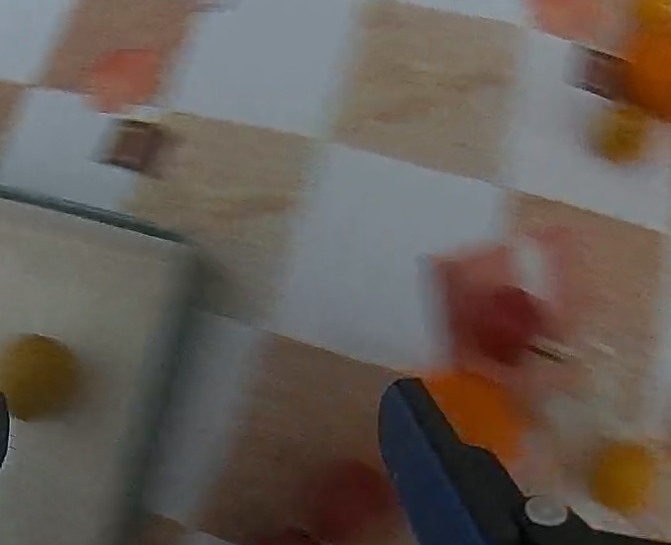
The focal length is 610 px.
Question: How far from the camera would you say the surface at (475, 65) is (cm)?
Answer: ~20.7cm

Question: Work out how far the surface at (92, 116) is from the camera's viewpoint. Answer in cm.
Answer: ~21.3cm

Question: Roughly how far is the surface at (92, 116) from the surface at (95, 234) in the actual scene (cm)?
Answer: ~6.1cm

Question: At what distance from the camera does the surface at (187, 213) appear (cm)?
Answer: ~20.0cm

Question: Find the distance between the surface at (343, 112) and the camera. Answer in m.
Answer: ~0.206m

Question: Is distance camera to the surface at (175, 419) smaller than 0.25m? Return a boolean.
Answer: true

